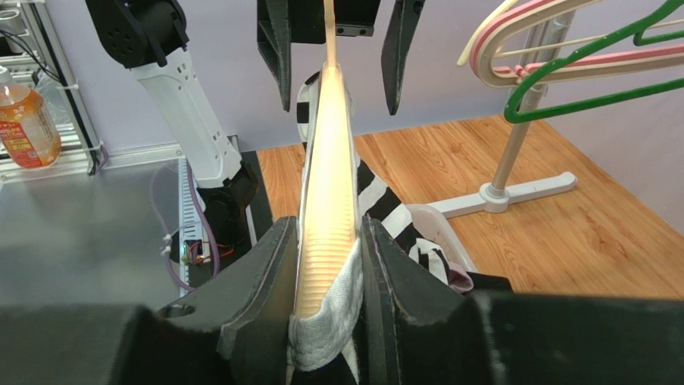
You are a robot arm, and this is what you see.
Find out if point (202, 384) is farther than 70 mm from the camera
Write 1 for yes and 0 for no.
Answer: 0
Depth estimate for point (210, 127), please. Reply in plain English.
Answer: Roughly 585 mm from the viewpoint.
What's the range from the camera to point (186, 244)? Reply in plain English.
Answer: 723 mm or so.
distance camera point (24, 81)
Reply in plain English.
Answer: It's roughly 800 mm from the lens.
